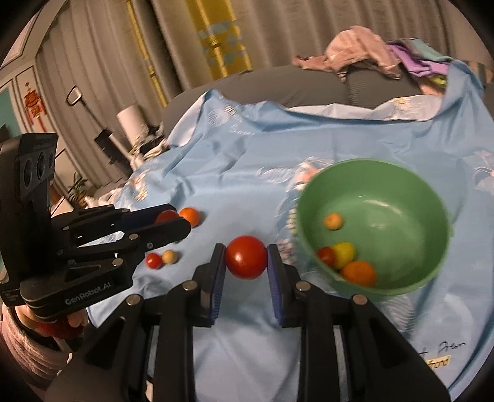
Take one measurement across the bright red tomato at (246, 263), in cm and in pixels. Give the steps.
Actual span: about 2.7 cm
Opposite edges: (246, 235), (246, 279)
Apparent span = 279 - 235 = 44 px
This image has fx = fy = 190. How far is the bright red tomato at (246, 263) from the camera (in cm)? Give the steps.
Depth = focal length * actual span / apparent span = 190 * 2.7 / 44 = 11.7 cm
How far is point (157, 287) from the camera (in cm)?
26.8
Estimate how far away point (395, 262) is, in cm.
18.7
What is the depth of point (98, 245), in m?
0.093
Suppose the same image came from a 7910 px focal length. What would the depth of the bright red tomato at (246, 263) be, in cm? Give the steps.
Depth = focal length * actual span / apparent span = 7910 * 2.7 / 44 = 485.4 cm
